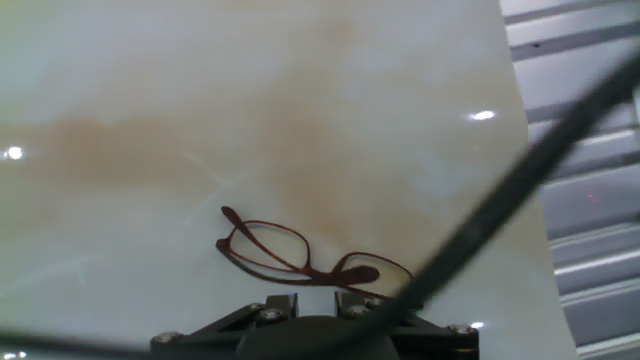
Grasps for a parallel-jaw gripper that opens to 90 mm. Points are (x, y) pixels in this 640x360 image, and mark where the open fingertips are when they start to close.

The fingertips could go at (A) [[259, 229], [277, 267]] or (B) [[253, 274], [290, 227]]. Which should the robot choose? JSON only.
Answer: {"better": "B", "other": "slips"}

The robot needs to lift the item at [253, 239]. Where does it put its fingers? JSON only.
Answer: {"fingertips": [[255, 265], [281, 231]]}

